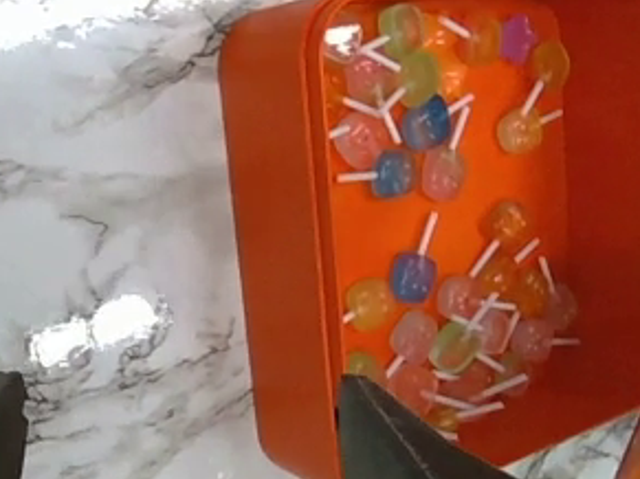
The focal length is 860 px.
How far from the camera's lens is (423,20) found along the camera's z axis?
0.36m

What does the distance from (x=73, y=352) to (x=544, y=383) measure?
237mm

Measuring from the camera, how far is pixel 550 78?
1.327 ft

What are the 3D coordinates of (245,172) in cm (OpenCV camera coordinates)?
(-2.8, -2.4, 31.4)

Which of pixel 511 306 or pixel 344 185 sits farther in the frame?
pixel 511 306

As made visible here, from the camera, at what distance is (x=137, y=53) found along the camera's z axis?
0.970 ft

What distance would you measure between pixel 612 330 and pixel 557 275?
3.6 cm

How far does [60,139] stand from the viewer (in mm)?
282

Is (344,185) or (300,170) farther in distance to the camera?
(344,185)

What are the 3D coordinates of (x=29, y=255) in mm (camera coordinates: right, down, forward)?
(-97, 5, 279)

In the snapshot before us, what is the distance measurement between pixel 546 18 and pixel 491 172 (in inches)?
2.88

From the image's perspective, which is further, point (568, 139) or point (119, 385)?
point (568, 139)

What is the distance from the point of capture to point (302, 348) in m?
0.30

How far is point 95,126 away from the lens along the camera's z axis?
0.948ft

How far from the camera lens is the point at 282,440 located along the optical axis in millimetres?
326

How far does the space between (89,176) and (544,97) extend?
223 millimetres

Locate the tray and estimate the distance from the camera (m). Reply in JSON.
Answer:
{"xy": [276, 255], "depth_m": 0.307}

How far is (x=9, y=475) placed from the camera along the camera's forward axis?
131 mm
